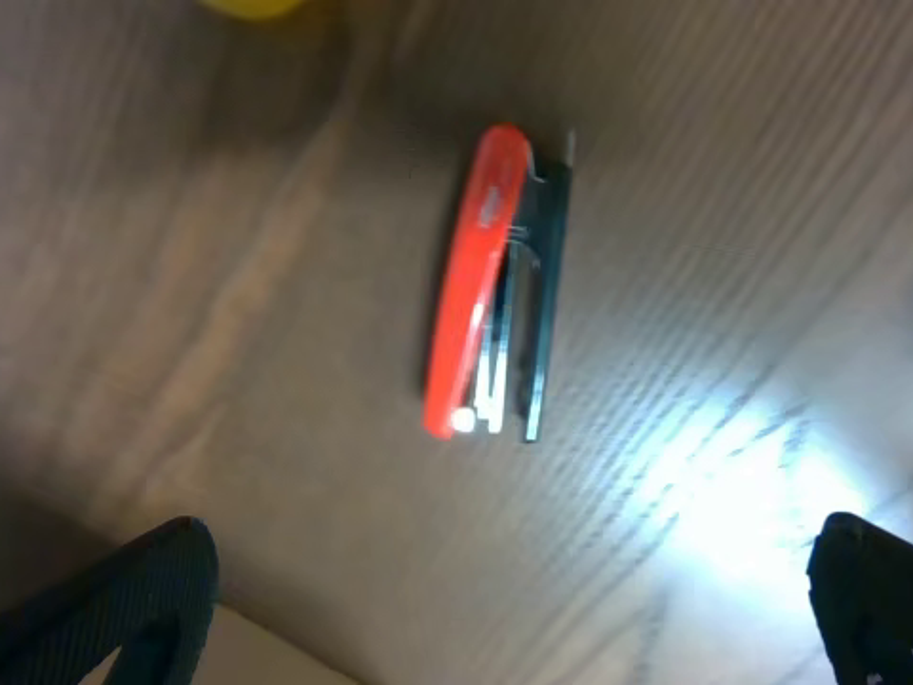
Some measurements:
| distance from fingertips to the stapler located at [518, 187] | 12 centimetres. |
